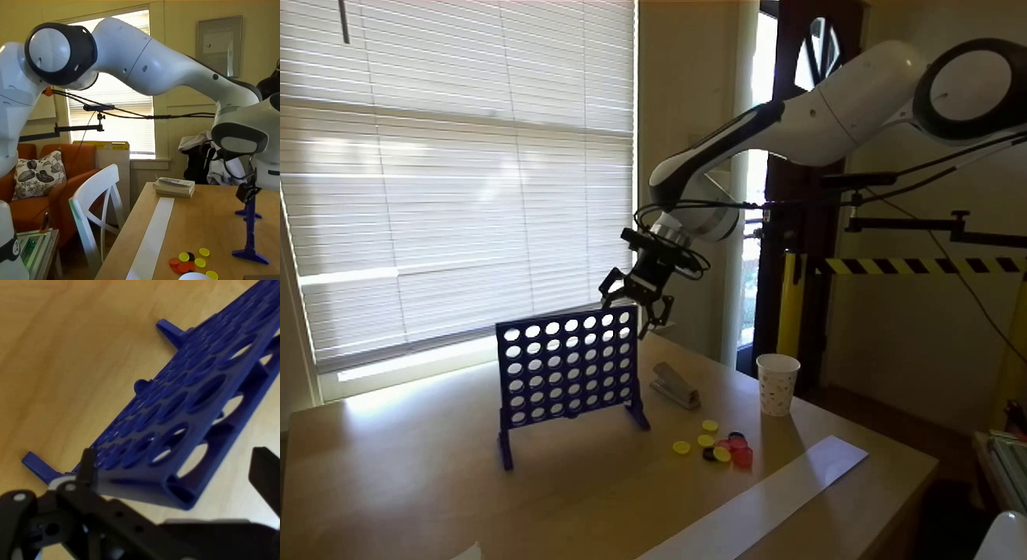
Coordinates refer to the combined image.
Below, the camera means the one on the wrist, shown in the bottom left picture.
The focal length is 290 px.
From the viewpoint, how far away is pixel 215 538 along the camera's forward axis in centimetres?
9.1

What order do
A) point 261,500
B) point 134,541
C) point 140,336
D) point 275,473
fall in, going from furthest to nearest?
point 261,500 > point 140,336 > point 275,473 > point 134,541

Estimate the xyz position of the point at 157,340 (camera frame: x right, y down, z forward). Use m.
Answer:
(0.024, -0.112, 0.402)

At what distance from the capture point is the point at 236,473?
443mm

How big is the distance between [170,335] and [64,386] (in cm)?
16.6

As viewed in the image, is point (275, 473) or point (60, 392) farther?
point (60, 392)

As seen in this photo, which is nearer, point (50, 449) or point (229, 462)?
point (50, 449)

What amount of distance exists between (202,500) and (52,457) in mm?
221

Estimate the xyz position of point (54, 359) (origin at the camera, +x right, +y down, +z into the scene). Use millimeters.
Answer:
(-101, -72, 333)

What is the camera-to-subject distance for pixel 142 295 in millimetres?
403

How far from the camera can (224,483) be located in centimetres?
43.1

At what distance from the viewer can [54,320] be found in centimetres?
34.2

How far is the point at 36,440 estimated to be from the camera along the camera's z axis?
30.9 centimetres

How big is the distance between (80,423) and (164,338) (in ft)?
0.57

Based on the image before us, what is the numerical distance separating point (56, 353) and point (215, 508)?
0.997ft

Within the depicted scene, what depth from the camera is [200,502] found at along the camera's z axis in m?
0.41

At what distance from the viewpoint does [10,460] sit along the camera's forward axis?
29.4 cm
